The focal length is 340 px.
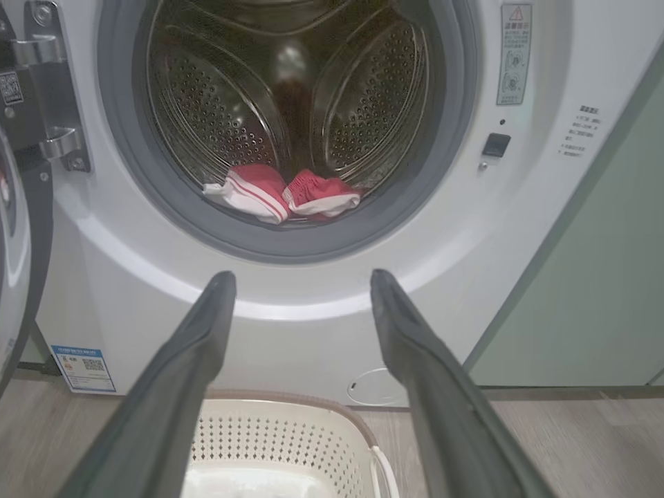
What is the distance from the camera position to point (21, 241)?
0.18 metres

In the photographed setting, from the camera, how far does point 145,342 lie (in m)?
0.45

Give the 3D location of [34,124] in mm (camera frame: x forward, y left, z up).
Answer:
(256, 241, 101)

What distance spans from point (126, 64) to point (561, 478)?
86.9 centimetres

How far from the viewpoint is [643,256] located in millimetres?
462

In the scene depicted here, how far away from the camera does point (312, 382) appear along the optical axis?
53.5cm

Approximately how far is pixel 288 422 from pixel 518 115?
18.32 inches

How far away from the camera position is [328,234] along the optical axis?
0.42 m

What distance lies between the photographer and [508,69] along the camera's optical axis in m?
0.32

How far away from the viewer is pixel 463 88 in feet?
1.05

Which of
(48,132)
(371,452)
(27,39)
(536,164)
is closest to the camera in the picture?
(27,39)

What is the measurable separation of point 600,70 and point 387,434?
0.58 m

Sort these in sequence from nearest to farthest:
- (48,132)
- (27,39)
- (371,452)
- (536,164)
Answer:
(27,39) → (48,132) → (536,164) → (371,452)

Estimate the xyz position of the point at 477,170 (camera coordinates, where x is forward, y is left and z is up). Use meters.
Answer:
(0.370, -0.154, 0.083)

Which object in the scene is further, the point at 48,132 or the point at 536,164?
the point at 536,164

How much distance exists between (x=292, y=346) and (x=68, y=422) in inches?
15.81

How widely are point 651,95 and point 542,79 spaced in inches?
4.84

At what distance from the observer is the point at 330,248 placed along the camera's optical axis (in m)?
0.41

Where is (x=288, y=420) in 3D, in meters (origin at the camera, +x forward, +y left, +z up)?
(0.463, 0.061, -0.241)

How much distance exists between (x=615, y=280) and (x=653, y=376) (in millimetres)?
375

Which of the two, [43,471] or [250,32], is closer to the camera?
[43,471]

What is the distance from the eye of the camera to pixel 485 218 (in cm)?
39.3

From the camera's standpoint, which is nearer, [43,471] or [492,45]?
[492,45]
